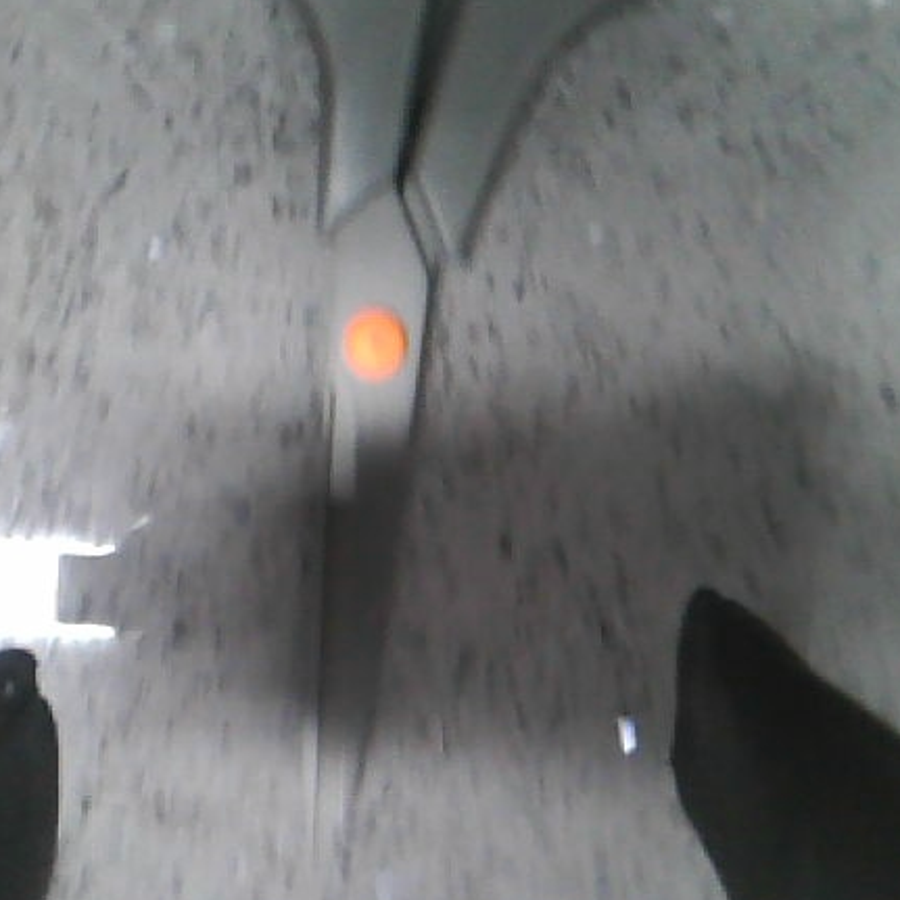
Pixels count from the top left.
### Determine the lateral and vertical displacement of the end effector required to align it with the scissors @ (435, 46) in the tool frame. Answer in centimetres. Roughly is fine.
Move 1 cm right and 7 cm up.

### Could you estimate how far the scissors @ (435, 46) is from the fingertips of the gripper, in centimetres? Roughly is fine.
My estimate: 10 cm.

